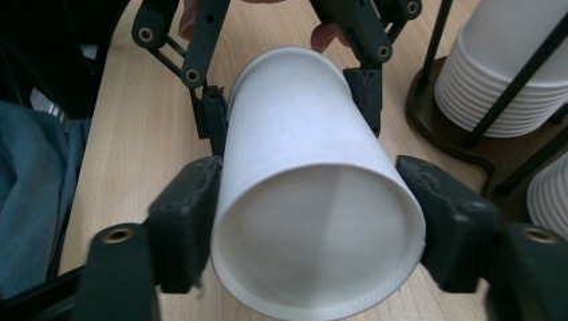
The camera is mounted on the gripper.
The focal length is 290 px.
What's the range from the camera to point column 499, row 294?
63 millimetres
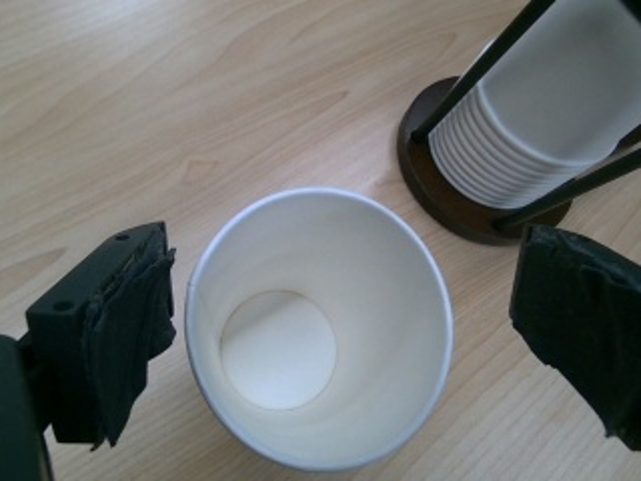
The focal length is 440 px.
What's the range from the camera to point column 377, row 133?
255 millimetres
